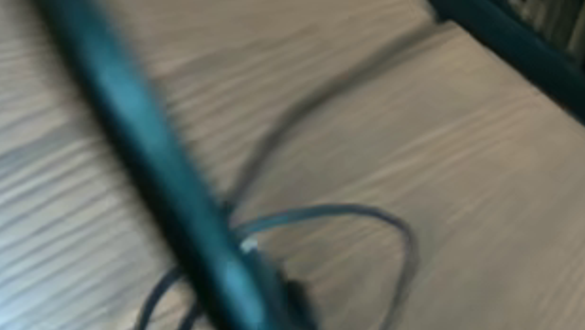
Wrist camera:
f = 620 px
- farther from viewpoint the spot at pixel x=131, y=302 vs the spot at pixel x=532, y=304: spot at pixel x=532, y=304
- 3D dist the spot at pixel x=523, y=162 to the spot at pixel x=483, y=232 (centimeters): 11.2
- depth reading for the spot at pixel x=74, y=114 (centimeters): 35.0
- more distant: the spot at pixel x=523, y=162 or the spot at pixel x=222, y=42: spot at pixel x=523, y=162
- the spot at pixel x=434, y=150 observed depth (centimeters): 49.9
- the spot at pixel x=483, y=232 depth (centimeters): 48.6
